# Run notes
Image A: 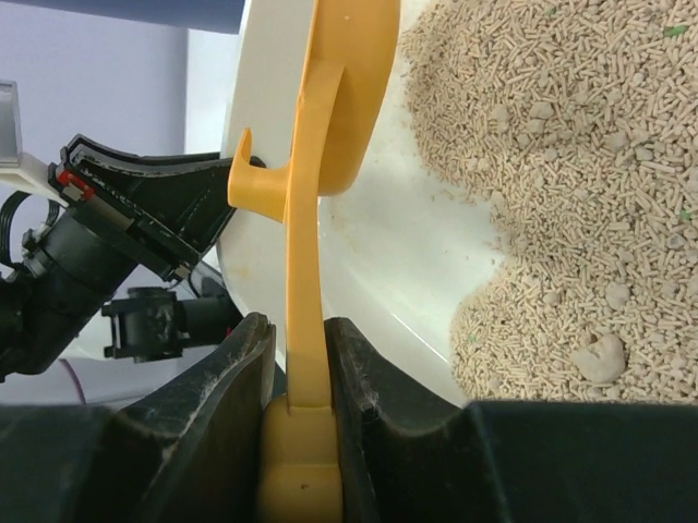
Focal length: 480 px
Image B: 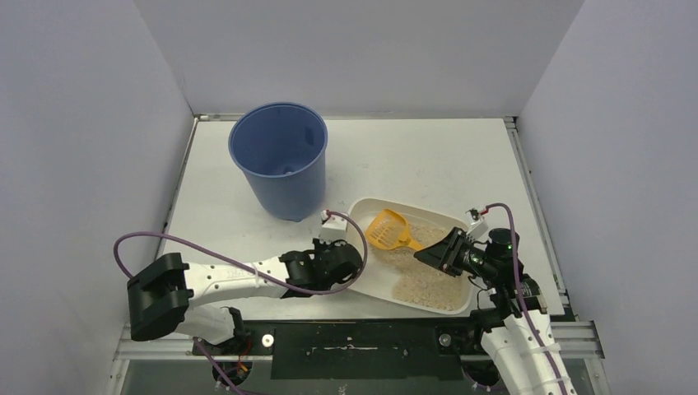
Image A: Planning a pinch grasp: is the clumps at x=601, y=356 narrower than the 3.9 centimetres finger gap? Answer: Yep.
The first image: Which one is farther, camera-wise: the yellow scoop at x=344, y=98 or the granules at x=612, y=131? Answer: granules
